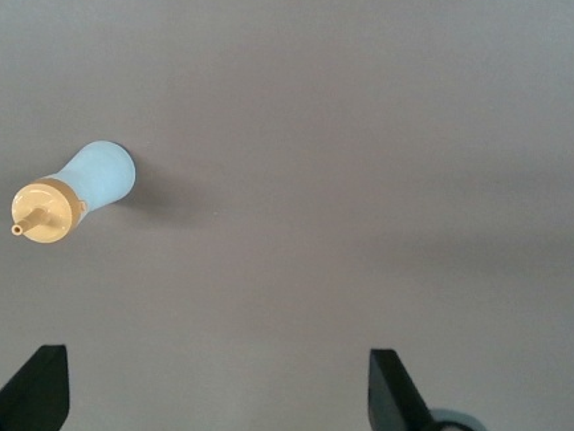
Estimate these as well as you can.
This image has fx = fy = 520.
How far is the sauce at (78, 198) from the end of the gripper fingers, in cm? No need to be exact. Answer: 32 cm
